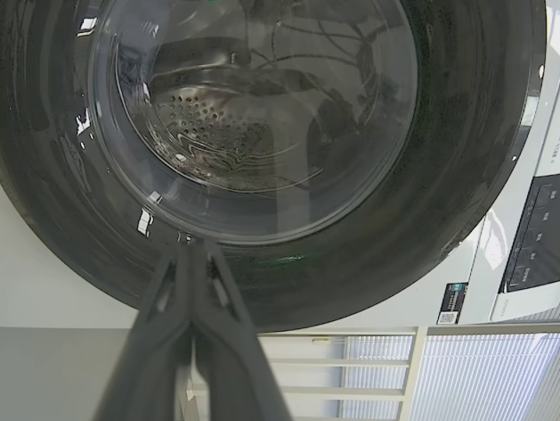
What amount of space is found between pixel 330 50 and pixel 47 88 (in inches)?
9.48

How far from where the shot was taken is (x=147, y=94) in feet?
1.248

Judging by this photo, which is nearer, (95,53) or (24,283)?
(95,53)

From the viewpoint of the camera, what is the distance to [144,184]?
414mm

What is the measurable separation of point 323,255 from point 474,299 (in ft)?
0.601

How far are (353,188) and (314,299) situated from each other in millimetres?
112

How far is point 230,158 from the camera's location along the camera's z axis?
425 mm

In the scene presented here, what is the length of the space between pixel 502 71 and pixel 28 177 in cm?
38.7

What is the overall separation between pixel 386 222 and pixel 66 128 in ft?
0.967

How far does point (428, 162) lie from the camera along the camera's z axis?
0.383 meters

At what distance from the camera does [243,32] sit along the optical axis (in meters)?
0.362

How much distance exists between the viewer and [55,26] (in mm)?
303

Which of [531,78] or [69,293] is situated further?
[69,293]

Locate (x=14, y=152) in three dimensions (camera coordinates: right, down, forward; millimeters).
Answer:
(-225, -48, 336)

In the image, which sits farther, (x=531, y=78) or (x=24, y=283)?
(x=24, y=283)

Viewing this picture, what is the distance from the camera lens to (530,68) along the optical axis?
12.96 inches

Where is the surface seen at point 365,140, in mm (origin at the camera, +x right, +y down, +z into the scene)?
(76, -64, 407)

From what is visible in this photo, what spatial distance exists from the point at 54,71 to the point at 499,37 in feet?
1.103

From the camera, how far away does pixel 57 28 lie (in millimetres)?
305

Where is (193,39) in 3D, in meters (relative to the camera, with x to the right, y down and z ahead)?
(-0.074, -0.149, 0.362)

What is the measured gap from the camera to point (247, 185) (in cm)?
43.8
